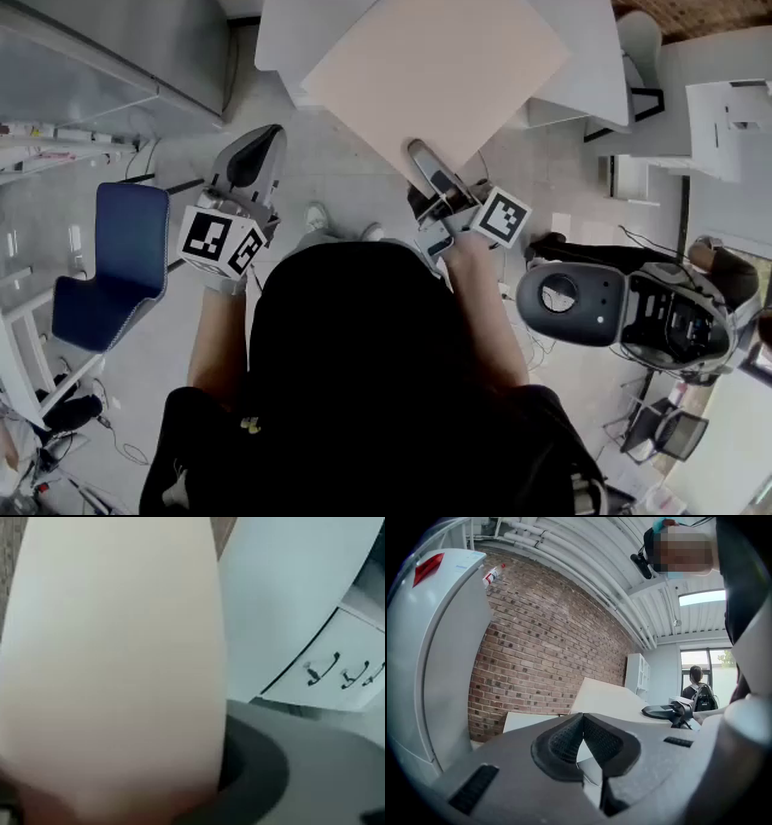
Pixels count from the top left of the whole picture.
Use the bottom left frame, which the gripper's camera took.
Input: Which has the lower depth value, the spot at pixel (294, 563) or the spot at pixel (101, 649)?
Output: The spot at pixel (101, 649) is nearer the lens.
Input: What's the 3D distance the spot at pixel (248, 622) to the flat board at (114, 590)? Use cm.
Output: That's roughly 62.2 centimetres.
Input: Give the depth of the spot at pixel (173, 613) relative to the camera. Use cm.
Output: About 6.6 centimetres.
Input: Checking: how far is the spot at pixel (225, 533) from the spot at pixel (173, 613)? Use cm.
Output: Roughly 90.7 centimetres.
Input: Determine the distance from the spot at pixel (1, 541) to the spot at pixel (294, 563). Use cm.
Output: The distance is about 128.3 centimetres.
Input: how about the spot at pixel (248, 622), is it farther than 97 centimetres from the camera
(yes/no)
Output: No
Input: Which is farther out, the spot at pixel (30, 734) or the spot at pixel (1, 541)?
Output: That would be the spot at pixel (1, 541).
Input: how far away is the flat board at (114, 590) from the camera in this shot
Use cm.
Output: Approximately 5.7 centimetres.
